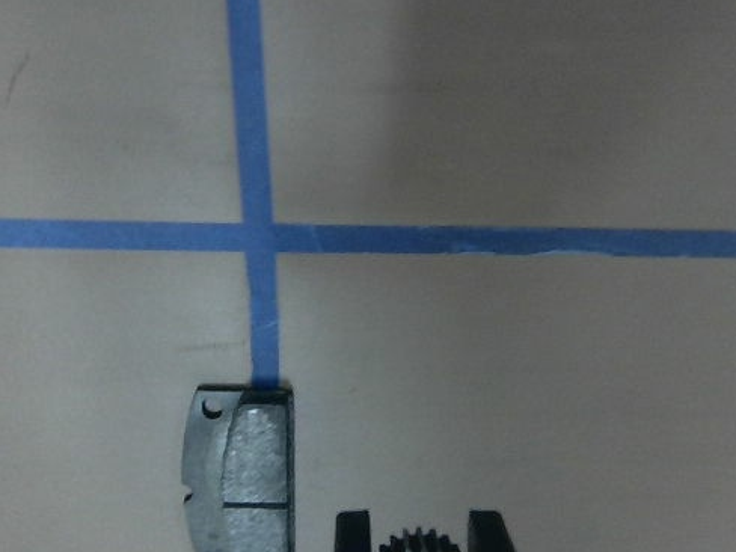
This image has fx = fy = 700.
Q1. Distance between point (58, 151) and point (178, 242) please
[centimeters] Roughly is fine. Format: JSON
A1. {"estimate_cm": 4}

Q2. Work out how far point (371, 92) is from the camera's viewpoint. [centimeters] Roughly is fine. Format: JSON
A2. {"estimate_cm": 22}

Q3. Based on this photo, what's the distance between point (496, 397) and point (303, 276) (centimeters)? Roughly is fine. Format: JSON
A3. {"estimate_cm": 8}

Q4. Measure how far point (371, 92) and point (501, 527) are from each other. [centimeters] Roughly is fine. Format: JSON
A4. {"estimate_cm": 13}

Q5. What distance is point (303, 276) from the camera at (centimeters)? Roughly is fine. Format: JSON
A5. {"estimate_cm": 23}

Q6. Report the depth value at point (352, 525). [centimeters] Roughly is fine. Format: JSON
A6. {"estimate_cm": 15}

Q7. Who is nearer to the camera, point (496, 397) or point (501, 527)? Format: JSON
A7. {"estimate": "point (501, 527)"}

Q8. camera to point (178, 242) distance pls
[centimeters] Roughly is fine. Format: JSON
A8. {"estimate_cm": 23}

